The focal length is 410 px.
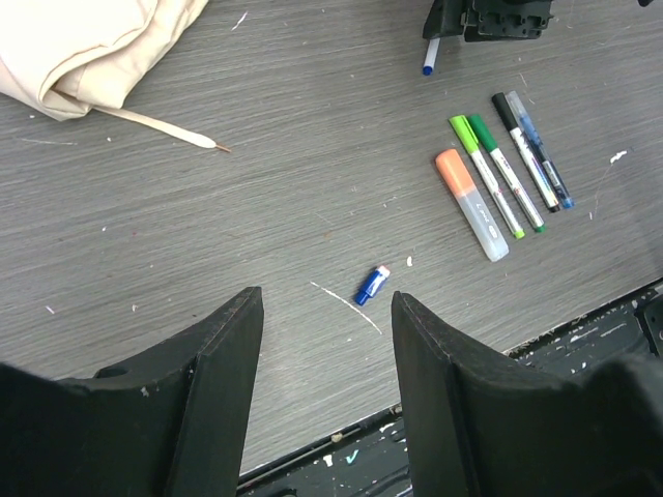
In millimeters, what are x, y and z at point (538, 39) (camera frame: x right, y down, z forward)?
(241, -246, 468)

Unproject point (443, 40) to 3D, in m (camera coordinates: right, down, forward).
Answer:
(0.120, -0.223, 0.429)

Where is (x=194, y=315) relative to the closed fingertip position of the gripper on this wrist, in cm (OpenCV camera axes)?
(-10.7, 3.5, 17.2)

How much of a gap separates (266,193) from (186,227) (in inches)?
2.85

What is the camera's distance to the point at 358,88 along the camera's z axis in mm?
392

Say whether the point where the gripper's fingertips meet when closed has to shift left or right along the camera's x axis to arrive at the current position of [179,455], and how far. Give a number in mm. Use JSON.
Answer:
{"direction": "left", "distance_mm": 23}

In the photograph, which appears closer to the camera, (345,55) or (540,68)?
(345,55)

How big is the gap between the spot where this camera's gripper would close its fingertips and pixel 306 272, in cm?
20.4

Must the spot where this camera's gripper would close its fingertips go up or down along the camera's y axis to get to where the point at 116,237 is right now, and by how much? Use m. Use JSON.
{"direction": "up", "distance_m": 0.027}

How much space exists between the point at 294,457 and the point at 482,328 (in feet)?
0.687

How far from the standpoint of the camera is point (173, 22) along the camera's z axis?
1.054 ft

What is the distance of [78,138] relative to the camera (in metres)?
0.315

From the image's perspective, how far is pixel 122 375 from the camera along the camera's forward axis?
0.224ft

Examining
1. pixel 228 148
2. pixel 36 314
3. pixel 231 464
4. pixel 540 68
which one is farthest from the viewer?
pixel 540 68

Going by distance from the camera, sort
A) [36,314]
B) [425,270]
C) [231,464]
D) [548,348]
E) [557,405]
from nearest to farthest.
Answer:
1. [557,405]
2. [231,464]
3. [36,314]
4. [425,270]
5. [548,348]

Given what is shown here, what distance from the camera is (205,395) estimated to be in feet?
0.258

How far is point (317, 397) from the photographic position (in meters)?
0.340

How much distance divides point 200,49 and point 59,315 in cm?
24.7

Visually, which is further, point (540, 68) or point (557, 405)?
point (540, 68)

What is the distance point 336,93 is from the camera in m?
0.384

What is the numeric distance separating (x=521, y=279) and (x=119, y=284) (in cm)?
37.3

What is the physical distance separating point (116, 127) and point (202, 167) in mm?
73

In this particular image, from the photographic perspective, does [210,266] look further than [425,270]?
No

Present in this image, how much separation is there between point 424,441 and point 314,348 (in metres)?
0.258

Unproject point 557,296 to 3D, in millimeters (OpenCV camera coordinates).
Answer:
(238, 49, 424)

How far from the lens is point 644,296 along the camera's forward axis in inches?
18.00

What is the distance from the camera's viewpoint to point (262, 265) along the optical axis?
1.124 feet
